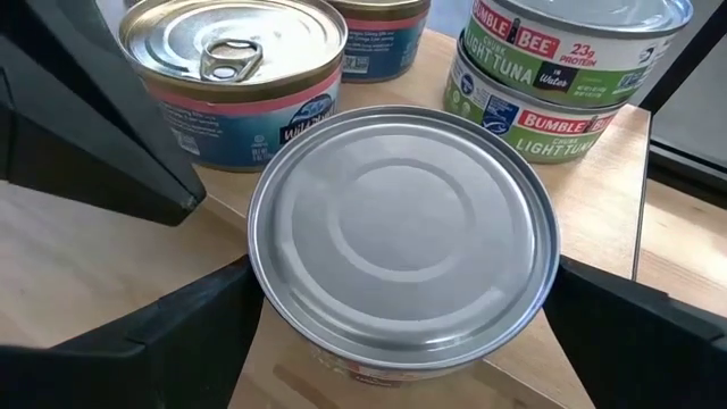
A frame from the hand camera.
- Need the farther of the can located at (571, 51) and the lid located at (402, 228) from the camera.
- the can
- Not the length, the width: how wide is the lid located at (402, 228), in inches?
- 3.1 inches
